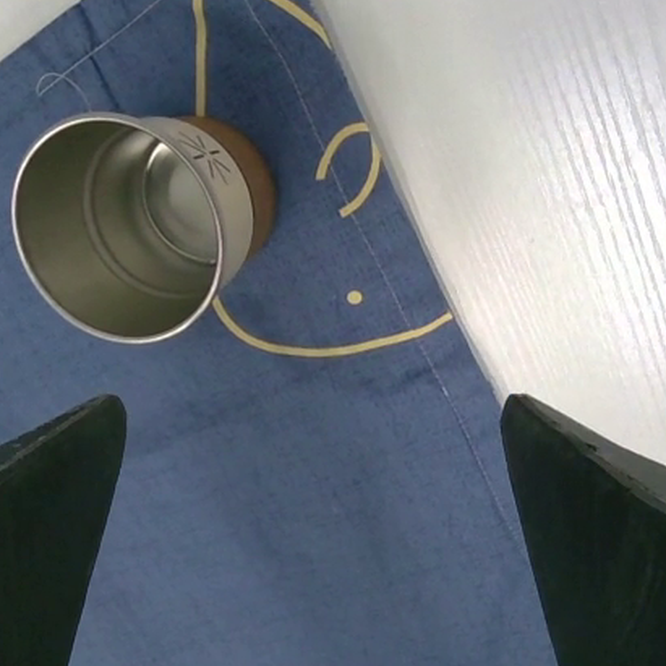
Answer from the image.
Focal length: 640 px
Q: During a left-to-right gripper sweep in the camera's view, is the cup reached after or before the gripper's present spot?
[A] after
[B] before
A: B
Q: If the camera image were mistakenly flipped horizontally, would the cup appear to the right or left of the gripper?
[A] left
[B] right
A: B
